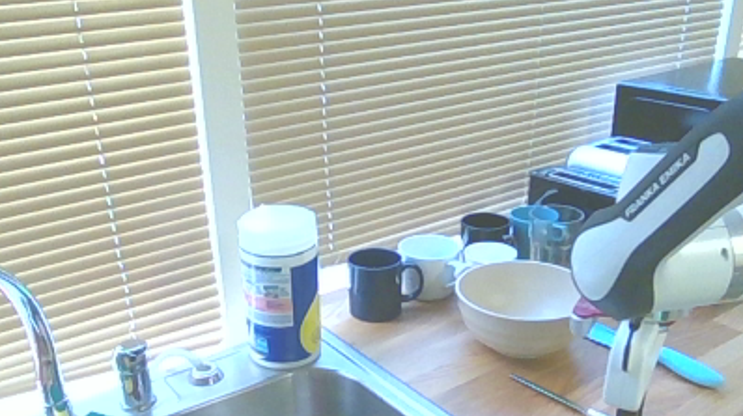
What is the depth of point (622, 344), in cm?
73.4
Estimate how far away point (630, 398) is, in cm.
73.8
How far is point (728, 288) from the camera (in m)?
0.639
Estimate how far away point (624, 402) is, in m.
0.743
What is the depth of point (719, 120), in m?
0.514
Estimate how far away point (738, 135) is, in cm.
49.9
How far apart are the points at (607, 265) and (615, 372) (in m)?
0.162
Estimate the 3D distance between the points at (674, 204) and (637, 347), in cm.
21.8
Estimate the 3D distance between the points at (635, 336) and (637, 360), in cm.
2.6
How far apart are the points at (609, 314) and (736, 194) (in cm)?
16.7
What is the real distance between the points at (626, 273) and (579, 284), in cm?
5.6
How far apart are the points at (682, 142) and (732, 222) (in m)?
0.132
